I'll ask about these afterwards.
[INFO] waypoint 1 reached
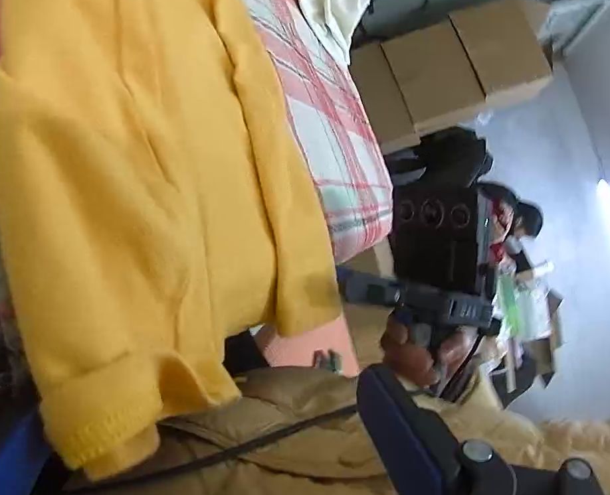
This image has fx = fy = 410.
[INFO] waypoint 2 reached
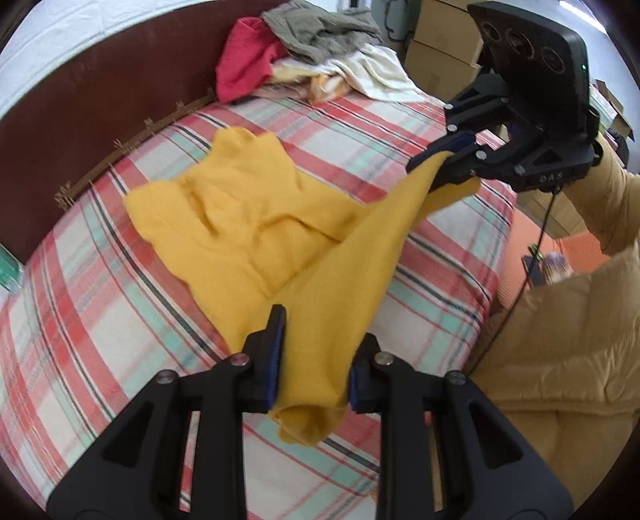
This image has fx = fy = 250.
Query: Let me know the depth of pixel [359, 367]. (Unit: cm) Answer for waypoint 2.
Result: That's 8.3 centimetres.
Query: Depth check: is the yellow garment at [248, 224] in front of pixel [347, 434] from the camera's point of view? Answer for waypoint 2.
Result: no
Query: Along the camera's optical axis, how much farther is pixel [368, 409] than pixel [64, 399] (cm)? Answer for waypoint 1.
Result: Looks like 3.1 centimetres.
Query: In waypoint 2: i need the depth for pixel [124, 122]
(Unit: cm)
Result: Approximately 28.6 centimetres.
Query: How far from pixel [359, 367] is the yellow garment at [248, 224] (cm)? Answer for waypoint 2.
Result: That's roughly 21.4 centimetres.
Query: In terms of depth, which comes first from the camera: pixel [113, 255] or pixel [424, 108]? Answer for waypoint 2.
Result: Pixel [113, 255], it seems.
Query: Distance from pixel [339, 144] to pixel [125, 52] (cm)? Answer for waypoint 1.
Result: I get 32.2 centimetres.
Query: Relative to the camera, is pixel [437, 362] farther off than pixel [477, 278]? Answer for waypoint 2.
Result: no
